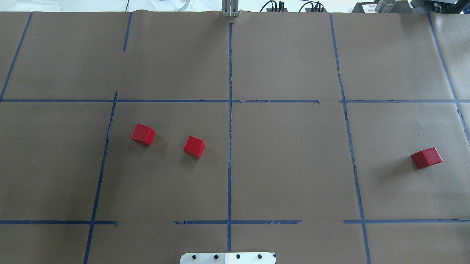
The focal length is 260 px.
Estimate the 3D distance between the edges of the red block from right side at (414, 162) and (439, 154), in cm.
7.1
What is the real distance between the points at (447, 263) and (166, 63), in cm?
108.3
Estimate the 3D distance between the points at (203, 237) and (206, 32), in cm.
74.5
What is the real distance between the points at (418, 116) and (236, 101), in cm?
63.2
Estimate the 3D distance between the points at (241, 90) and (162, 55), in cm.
33.3
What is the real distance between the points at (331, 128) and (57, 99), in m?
0.952
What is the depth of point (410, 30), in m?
1.020
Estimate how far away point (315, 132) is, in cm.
85.7
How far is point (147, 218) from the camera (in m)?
0.761
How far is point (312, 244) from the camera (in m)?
0.738
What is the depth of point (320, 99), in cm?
90.2
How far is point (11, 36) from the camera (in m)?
0.983
